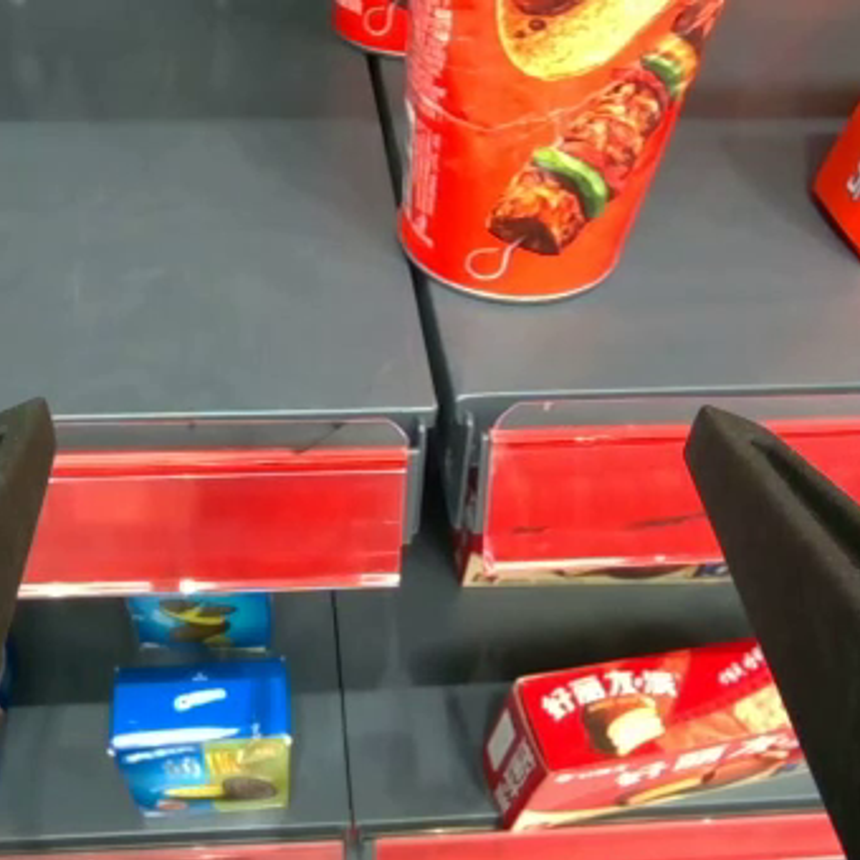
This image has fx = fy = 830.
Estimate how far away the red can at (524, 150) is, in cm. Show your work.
Real span ≈ 6.4 cm
Opposite edges: (408, 150), (663, 150)
Span in pixels = 663 - 408 = 255 px
Depth = focal length · real span / span in pixels = 830 · 6.4 / 255 = 20.8 cm
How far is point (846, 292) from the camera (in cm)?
23.3
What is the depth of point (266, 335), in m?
0.221
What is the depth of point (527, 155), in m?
0.198
